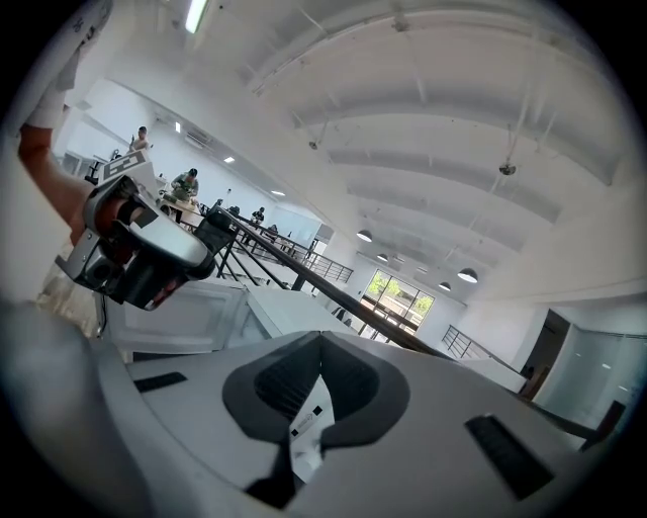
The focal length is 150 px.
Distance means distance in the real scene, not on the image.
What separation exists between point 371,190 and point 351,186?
721 mm

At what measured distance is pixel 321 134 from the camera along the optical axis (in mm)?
2990

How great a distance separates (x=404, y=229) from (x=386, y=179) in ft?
6.342

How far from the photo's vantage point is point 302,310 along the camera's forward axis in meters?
0.434

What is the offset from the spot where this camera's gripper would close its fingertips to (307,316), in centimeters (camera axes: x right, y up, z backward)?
(-3.2, -10.9, -30.4)

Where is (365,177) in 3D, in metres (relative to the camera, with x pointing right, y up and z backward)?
(1.206, 2.229, -3.885)

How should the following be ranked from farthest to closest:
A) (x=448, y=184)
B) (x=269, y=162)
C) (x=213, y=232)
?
(x=269, y=162), (x=448, y=184), (x=213, y=232)

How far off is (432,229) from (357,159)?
2.884 metres

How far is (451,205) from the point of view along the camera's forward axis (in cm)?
284.1

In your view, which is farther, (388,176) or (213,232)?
(388,176)

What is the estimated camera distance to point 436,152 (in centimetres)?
206.7

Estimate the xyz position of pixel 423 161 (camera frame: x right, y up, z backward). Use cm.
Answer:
(202.9, 193.8, -244.8)

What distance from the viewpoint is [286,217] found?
5.221m

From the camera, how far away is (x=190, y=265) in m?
0.108

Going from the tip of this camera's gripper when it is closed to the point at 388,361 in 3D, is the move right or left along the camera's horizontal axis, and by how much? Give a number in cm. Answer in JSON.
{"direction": "right", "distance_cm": 3.9}

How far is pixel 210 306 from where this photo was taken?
0.339 metres

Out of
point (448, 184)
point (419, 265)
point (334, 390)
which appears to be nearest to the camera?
point (334, 390)

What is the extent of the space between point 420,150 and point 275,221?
459.2cm

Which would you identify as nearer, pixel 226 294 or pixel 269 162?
pixel 226 294

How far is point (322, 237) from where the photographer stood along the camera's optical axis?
17.717 feet

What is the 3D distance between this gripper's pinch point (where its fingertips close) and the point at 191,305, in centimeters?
37.2

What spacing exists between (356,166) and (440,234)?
307.2 centimetres

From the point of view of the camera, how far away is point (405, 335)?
25.61 inches

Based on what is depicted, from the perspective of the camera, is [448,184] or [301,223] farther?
[301,223]

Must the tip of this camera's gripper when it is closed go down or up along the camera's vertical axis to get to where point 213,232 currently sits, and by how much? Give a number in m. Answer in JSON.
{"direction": "up", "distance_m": 0.347}

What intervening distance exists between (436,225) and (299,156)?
13.402 feet

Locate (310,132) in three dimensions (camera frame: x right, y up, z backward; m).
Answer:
(-0.261, 2.977, -3.025)
